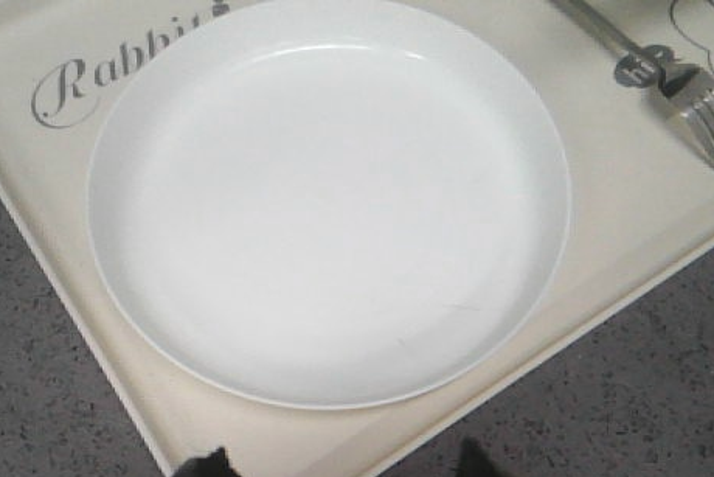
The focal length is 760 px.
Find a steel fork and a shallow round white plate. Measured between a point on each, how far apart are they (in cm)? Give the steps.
Steel fork: pixel (689, 86), depth ≈ 32.6 cm
Shallow round white plate: pixel (331, 185), depth ≈ 31.3 cm
Difference across the image ≈ 15.9 cm
Depth difference = 32.6 - 31.3 = 1.3 cm
Straight-line distance = √(difference across the image² + depth difference²) = √(15.9² + 1.3²) = 16.0 cm
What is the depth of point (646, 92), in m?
0.333
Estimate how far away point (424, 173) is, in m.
0.315
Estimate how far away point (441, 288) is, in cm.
29.5
